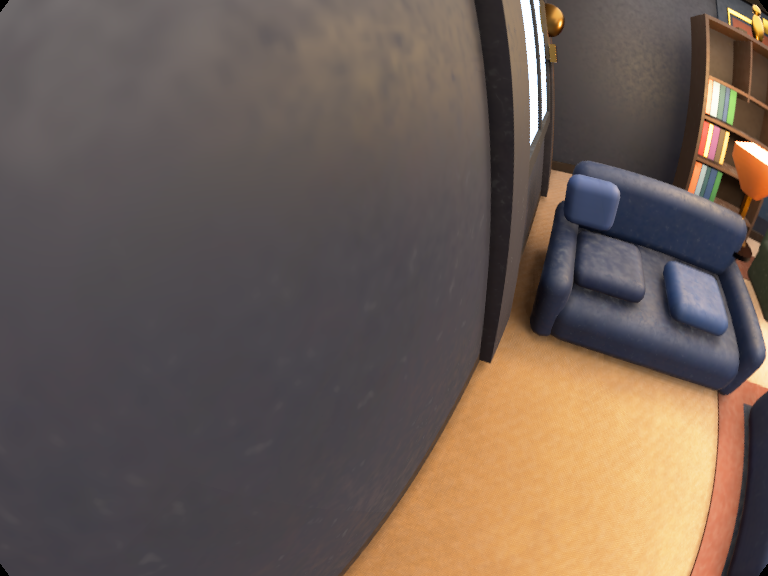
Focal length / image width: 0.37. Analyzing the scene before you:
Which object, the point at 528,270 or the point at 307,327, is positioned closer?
the point at 307,327

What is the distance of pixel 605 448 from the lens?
3.091 feet

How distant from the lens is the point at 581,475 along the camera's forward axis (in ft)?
2.952

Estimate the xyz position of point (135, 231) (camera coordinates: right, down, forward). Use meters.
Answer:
(-0.162, -0.037, 0.134)

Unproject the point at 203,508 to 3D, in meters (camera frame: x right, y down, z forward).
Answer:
(-0.209, 0.256, 0.212)

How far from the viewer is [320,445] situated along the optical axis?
0.386 metres

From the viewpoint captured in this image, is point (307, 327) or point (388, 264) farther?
point (388, 264)

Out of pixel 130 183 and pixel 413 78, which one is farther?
pixel 413 78

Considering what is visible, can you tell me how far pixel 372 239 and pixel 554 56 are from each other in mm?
2270

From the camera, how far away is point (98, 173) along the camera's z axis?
10.0 centimetres

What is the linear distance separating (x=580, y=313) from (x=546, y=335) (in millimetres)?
270

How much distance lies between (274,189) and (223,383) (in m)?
0.180

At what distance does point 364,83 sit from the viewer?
26.1cm

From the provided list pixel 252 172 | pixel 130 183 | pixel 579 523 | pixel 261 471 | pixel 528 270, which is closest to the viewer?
pixel 130 183

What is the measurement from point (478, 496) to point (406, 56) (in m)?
1.478

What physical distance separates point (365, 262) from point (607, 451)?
1508 millimetres

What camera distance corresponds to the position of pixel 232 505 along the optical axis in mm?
250

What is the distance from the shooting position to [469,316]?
3.085 ft

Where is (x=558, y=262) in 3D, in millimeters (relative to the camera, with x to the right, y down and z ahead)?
(879, -128, 1246)

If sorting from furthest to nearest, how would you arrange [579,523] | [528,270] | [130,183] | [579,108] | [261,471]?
[579,108]
[528,270]
[579,523]
[261,471]
[130,183]

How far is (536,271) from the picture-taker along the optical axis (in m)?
1.868

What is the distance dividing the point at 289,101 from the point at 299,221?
113mm

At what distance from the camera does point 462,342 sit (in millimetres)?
964
